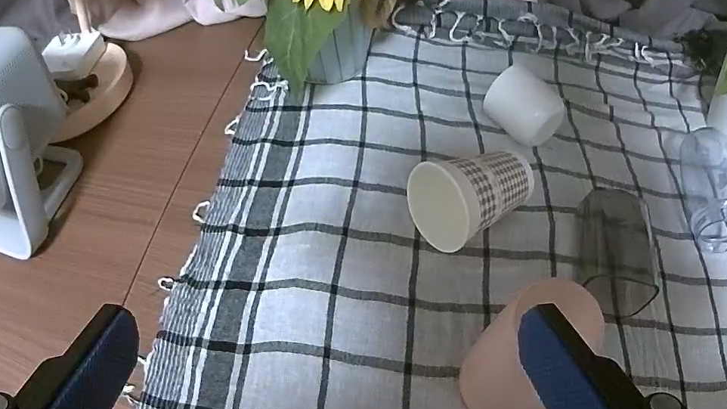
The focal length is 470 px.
### Suppose the round-based desk lamp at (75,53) slid a tiny bit left within the picture. Would its on-screen distance from the houndstooth paper cup grow?
Yes.

### The round-based desk lamp lands on which side, left or right, if the image is flipped top-to-bottom?
Left.

### If objects in the photo were listed from top to bottom, which of the round-based desk lamp or the houndstooth paper cup would come later?
The houndstooth paper cup.

### If I tell someone to run a cable straight from the camera to one object, which needs more cable, the houndstooth paper cup or the round-based desk lamp?
The round-based desk lamp.

